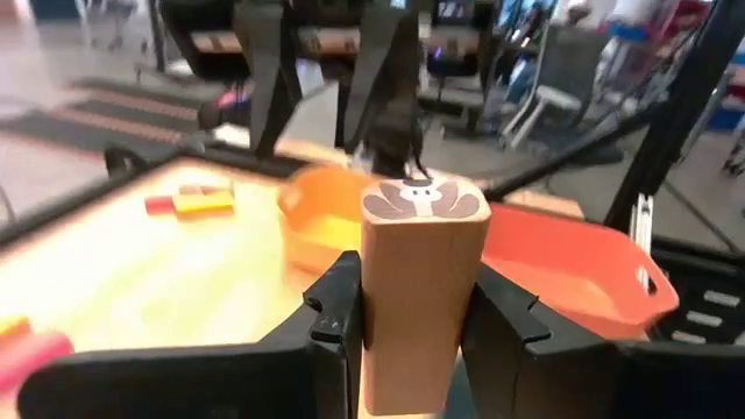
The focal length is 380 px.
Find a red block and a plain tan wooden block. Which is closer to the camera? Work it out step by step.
Red block: pixel (27, 355), depth ≈ 30.2 cm
Plain tan wooden block: pixel (425, 215), depth ≈ 7.7 cm
Compare the depths: 7.7 < 30.2
Answer: plain tan wooden block
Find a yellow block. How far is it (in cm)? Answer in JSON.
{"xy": [194, 205], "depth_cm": 51.0}
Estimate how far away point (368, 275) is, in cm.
8.2
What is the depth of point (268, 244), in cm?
47.8
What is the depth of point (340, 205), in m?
0.535
